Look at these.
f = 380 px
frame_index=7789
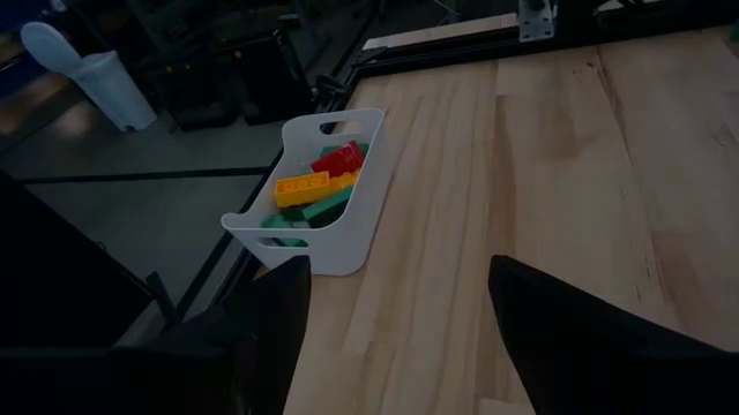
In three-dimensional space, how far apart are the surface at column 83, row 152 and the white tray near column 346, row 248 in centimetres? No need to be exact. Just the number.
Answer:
391
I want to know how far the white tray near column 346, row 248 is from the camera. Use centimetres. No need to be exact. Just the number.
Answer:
36
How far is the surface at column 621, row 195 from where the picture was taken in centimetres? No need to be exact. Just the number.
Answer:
36
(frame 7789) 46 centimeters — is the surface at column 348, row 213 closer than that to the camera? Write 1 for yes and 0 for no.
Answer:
1
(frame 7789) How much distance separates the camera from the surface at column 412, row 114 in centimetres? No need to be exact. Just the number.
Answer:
57
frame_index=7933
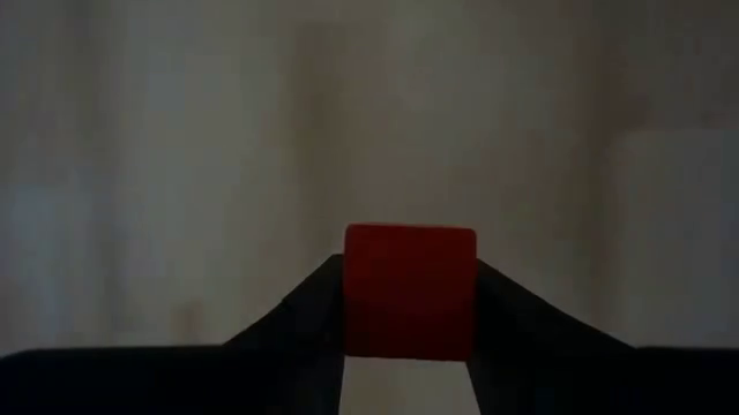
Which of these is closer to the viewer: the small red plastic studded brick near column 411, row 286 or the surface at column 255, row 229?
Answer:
small red plastic studded brick near column 411, row 286
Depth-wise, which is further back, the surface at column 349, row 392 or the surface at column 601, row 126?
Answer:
surface at column 349, row 392
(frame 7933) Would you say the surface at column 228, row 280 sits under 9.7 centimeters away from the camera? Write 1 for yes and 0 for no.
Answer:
0
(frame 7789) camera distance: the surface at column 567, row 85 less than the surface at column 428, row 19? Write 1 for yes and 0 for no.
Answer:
1
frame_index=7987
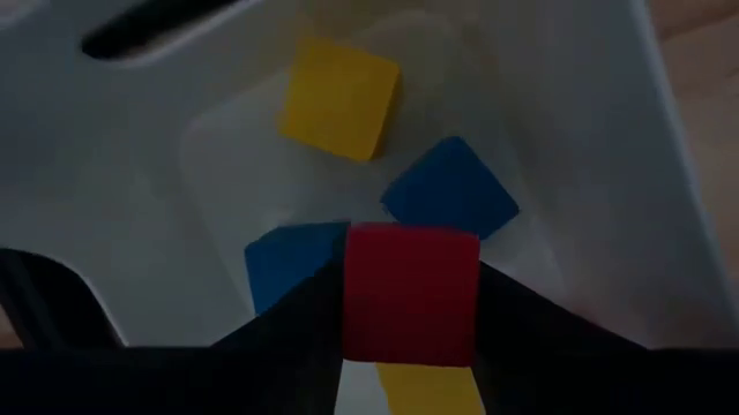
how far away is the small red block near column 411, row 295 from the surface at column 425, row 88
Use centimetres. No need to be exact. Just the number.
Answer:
9
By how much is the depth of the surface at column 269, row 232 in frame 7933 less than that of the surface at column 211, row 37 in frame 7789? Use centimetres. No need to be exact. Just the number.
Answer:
255
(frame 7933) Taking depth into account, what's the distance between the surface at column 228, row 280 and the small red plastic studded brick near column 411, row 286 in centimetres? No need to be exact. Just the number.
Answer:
15
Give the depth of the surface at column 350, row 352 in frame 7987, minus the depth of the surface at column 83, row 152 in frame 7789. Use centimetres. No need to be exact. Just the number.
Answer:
-321
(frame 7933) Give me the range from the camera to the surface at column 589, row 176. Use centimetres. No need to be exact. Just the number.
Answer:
15
